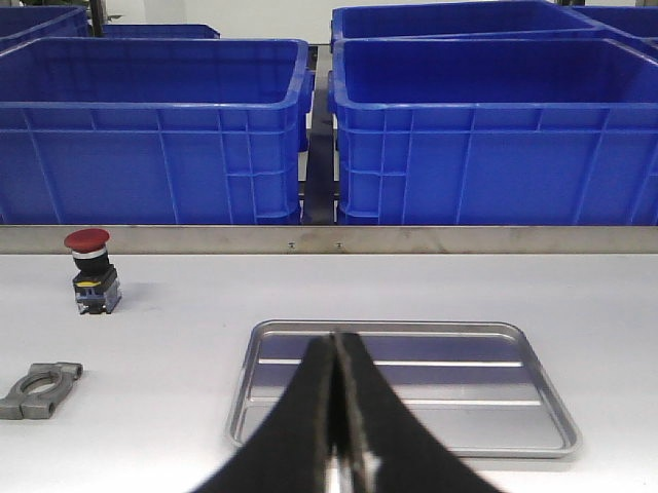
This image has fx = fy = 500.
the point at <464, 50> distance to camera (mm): 789
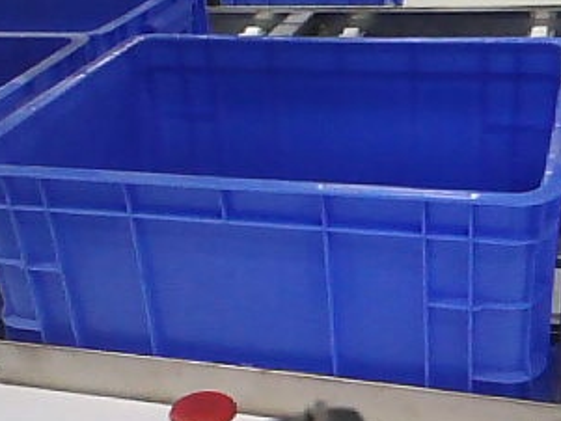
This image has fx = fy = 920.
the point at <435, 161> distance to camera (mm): 870
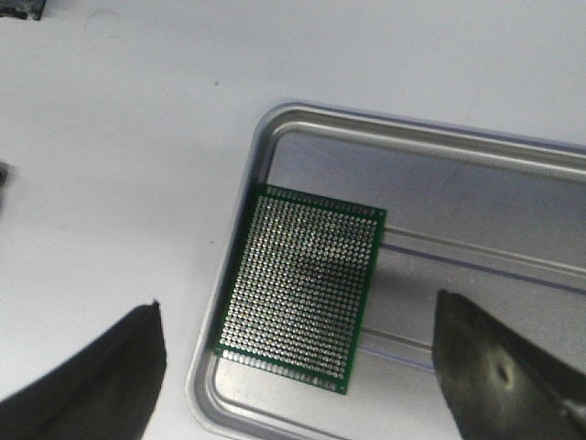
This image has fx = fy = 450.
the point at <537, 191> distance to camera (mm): 194
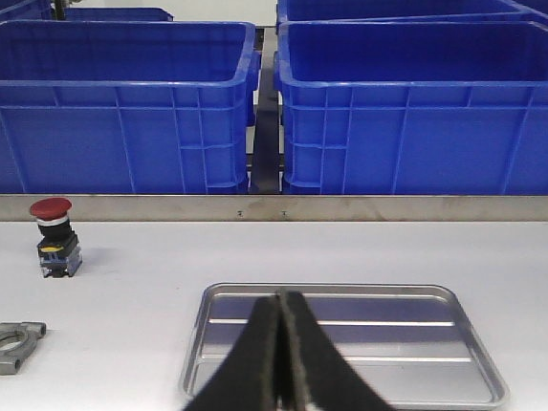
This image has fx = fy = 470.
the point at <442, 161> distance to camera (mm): 581
